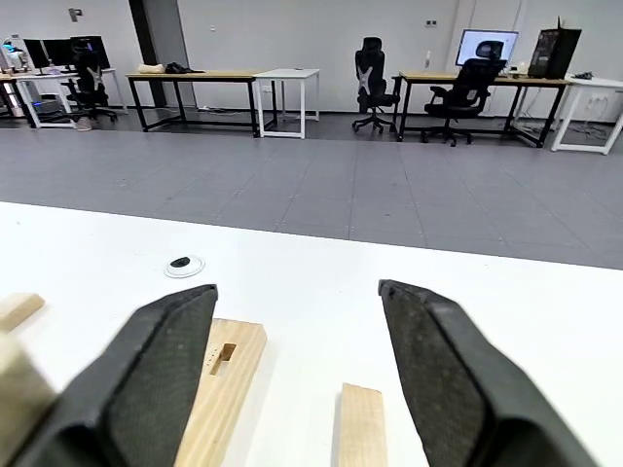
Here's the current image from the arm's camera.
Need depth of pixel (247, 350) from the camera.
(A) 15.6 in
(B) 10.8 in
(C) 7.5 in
B
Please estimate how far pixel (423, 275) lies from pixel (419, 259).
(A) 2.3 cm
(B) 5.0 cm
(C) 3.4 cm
C
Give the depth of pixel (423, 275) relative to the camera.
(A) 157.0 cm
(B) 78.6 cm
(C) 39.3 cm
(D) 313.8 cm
C
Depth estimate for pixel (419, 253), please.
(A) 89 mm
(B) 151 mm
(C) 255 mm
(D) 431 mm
D
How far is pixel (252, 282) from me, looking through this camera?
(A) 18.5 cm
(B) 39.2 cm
B
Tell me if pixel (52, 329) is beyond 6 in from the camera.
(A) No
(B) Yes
B
